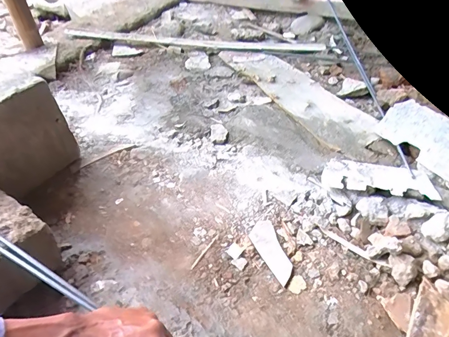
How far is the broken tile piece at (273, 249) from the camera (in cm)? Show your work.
Endpoints: (255, 223), (289, 279)
Real size ~ 11.8 cm
Size in the image = sqrt((289 - 255)**2 + (279 - 223)**2) = 66 px
Focal length ~ 350 px
Depth = focal length * real size / size in the image = 350 * 11.8 / 66 = 62.6 cm
